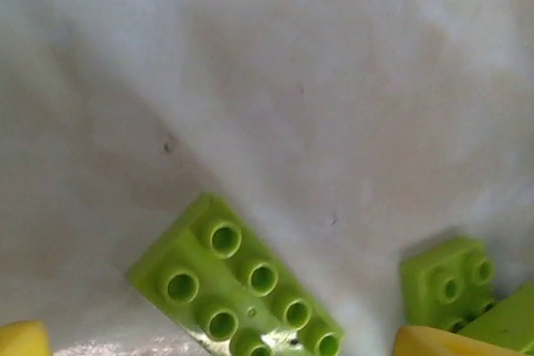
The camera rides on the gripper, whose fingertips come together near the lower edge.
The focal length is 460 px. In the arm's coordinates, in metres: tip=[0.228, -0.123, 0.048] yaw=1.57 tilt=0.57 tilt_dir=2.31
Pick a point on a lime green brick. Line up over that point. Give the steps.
Lime green brick: pixel (237, 299)
Spot straight below the gripper: (180, 309)
Error right in the image ≈ 0.016 m
Error up in the image ≈ 0.000 m
Image right, in the arm's axes = (cos(yaw), sin(yaw)) = (cos(1.57), sin(1.57)) = (0.001, 1.000)
Image up, in the arm's axes = (-sin(yaw), cos(yaw)) = (-1.000, 0.001)
Move = error right * image right + error up * image up = 0.016 * (0.001, 1.000) + 0.000 * (-1.000, 0.001) = (0.000, 0.016) m
New position = tip + move = (0.228, -0.123) + (0.000, 0.016) = (0.228, -0.107) m
Length of the move = sqrt(0.000^2 + 0.016^2) = 0.016 m
Lined up before moving (within 0.02 m)? 0.016 < 0.02, so yes
